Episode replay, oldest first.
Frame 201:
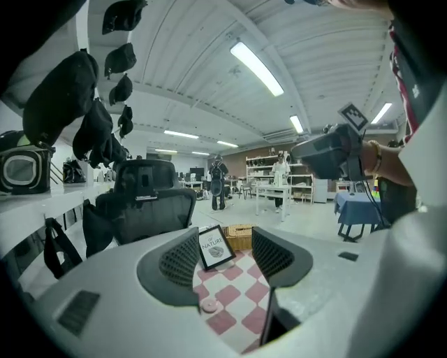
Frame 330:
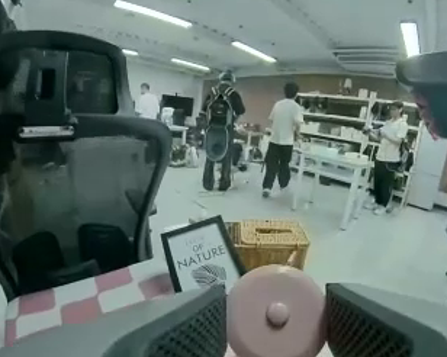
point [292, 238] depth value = 53 centimeters
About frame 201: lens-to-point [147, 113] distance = 234 centimeters
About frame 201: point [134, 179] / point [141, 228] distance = 25 centimeters
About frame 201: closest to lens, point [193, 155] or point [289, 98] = point [289, 98]
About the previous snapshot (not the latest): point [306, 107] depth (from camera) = 209 centimeters
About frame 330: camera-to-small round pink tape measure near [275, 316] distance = 10 centimeters
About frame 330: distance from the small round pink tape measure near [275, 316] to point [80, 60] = 48 centimeters
